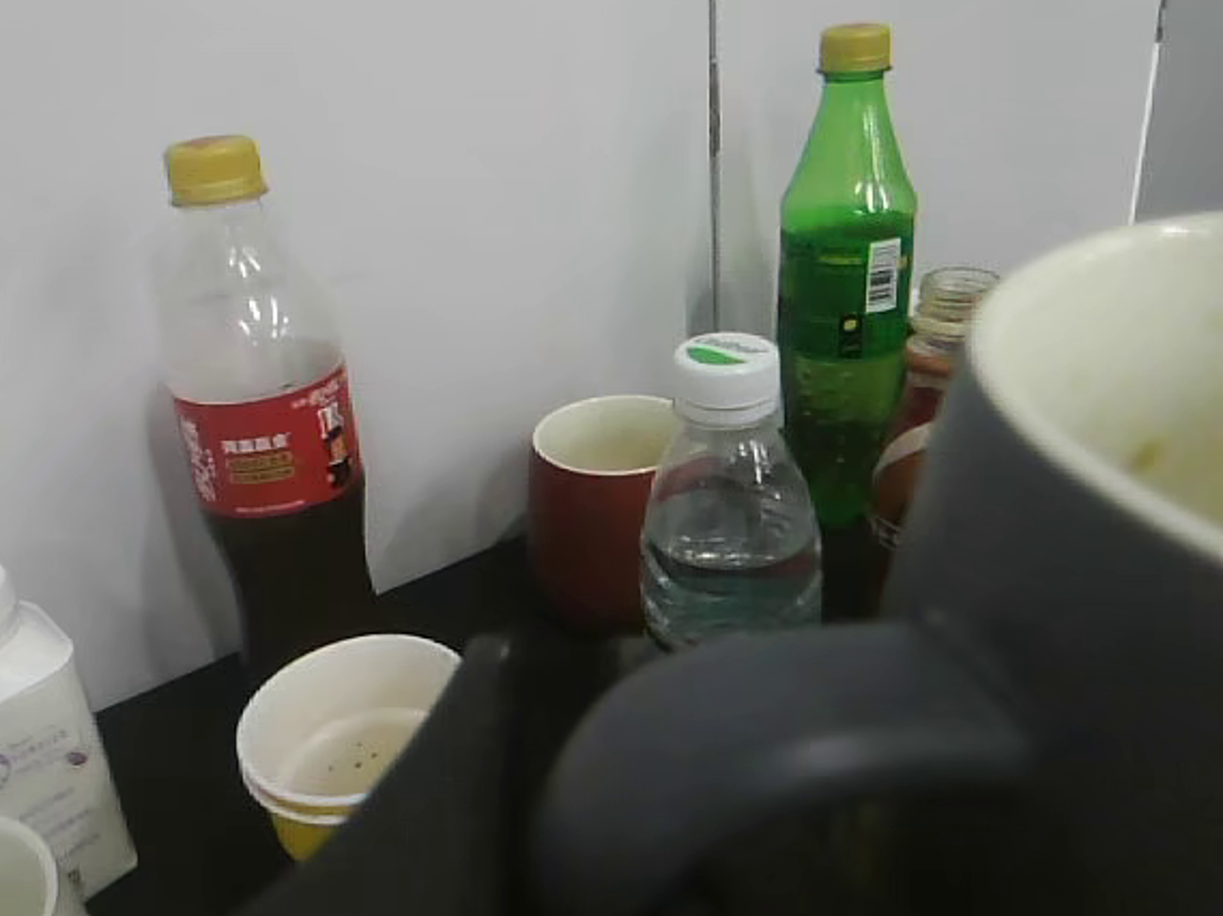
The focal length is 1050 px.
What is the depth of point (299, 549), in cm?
37.6
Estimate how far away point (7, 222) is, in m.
0.377
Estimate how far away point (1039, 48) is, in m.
0.648
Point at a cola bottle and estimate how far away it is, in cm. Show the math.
Position in the image: (256, 379)
Edge pixels: (179, 421), (344, 374)
Span in the image = √((344 − 179)² + (421 − 374)²) = 172 px
True span ≈ 5.7 cm
Distance = focal length × true span / span in the image = 1050 × 5.7 / 172 = 34.8 cm
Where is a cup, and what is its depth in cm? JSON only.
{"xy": [332, 719], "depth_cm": 34.0}
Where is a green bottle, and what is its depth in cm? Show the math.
Position in the image: (847, 213)
Edge pixels: (823, 522), (864, 25)
Span in the image = √((864 − 823)² + (522 − 25)²) = 499 px
True span ≈ 22.9 cm
Distance = focal length × true span / span in the image = 1050 × 22.9 / 499 = 48.2 cm
